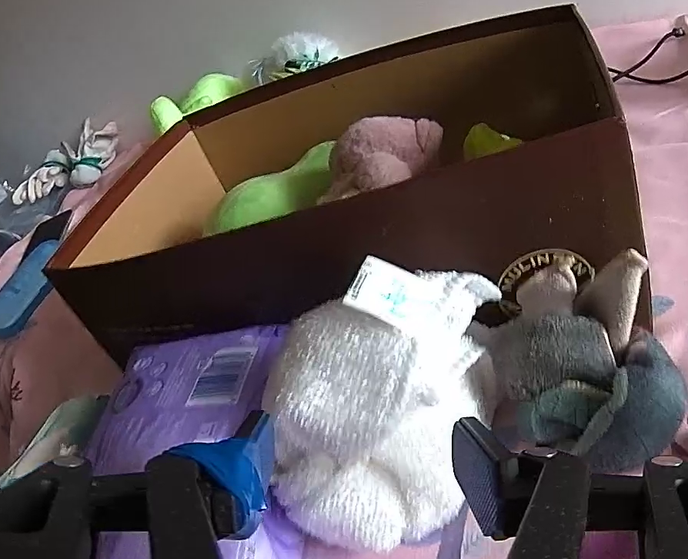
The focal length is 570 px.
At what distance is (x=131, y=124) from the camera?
2.806 feet

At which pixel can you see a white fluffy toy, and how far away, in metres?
(369,423), 0.185 metres

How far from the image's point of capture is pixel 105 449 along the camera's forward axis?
22.8 cm

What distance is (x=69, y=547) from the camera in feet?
0.204

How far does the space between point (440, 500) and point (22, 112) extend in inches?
40.31

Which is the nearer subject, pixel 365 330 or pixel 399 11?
pixel 365 330

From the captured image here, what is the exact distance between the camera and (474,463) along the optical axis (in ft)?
0.352

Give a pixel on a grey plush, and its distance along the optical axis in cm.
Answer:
[585, 385], 19.1 cm

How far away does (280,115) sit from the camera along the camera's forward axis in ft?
1.410

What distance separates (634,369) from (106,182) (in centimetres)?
79.8

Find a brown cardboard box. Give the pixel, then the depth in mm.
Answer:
(445, 215), 211 mm

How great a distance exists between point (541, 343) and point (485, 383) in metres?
0.030

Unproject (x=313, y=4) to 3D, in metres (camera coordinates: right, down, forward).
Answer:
(-0.040, -0.337, 0.650)

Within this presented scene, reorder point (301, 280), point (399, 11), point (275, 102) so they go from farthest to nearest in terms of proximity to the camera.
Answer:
1. point (399, 11)
2. point (275, 102)
3. point (301, 280)

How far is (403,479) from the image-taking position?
192mm

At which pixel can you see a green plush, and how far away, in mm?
[268, 191], 356 mm

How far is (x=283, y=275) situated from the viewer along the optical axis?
0.797 feet

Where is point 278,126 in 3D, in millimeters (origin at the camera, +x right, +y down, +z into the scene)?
(-52, -118, 435)

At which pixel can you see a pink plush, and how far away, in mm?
(384,153), 293 mm

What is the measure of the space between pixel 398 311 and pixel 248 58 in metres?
0.636

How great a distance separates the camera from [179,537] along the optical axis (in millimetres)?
67

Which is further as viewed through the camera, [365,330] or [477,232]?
[477,232]

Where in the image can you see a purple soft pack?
(192, 376)
